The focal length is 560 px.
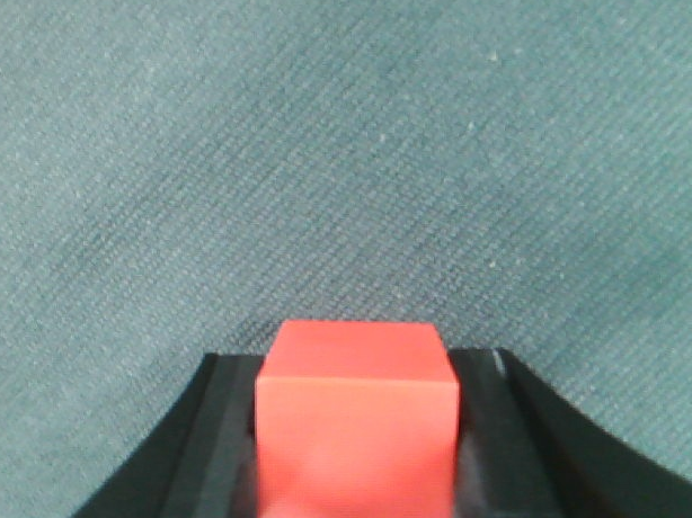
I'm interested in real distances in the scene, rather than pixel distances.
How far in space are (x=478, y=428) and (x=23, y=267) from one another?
11.0 cm

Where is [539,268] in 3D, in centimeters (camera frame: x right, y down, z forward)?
(4.4, 0.2, 12.7)

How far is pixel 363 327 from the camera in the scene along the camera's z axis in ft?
0.413

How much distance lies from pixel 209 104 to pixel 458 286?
71 mm

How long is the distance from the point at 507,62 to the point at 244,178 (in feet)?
0.214

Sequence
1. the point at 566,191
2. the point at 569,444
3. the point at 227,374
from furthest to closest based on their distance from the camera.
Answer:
the point at 566,191 > the point at 227,374 > the point at 569,444

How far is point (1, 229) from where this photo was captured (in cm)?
13.4

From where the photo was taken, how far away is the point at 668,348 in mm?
127

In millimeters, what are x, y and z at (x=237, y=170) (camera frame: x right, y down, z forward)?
(-25, -21, 129)

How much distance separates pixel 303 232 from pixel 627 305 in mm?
75

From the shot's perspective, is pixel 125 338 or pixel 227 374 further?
pixel 125 338

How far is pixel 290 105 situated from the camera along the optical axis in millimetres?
128

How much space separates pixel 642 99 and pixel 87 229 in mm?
130

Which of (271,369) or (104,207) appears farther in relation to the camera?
(104,207)

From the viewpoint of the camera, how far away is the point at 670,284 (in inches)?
4.95

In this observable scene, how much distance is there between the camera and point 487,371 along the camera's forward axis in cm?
10.8

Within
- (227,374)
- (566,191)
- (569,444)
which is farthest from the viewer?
(566,191)

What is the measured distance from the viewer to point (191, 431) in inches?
3.50

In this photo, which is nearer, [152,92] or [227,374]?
[227,374]

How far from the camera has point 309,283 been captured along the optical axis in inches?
5.14

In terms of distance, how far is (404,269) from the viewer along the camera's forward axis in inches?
5.08

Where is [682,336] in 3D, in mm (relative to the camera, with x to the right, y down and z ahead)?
(75, 17, 127)

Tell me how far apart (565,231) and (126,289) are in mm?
102
